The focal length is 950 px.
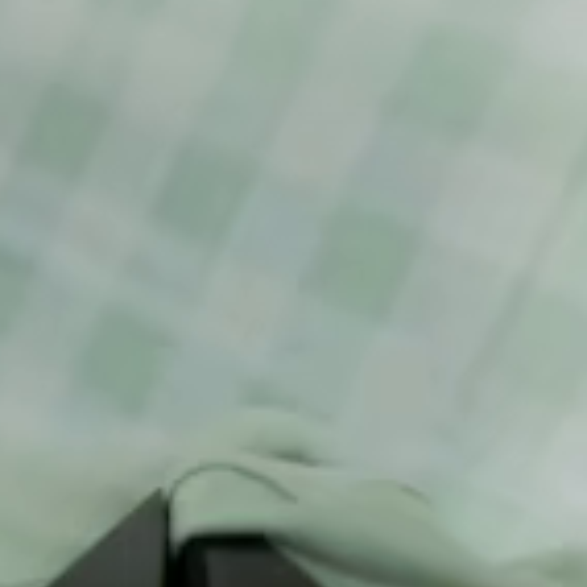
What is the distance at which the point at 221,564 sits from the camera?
0.502ft

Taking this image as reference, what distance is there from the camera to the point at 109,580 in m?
0.14

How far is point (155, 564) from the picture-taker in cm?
15.2

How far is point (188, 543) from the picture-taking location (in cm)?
16.9

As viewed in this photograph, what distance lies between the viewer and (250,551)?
15.7 cm
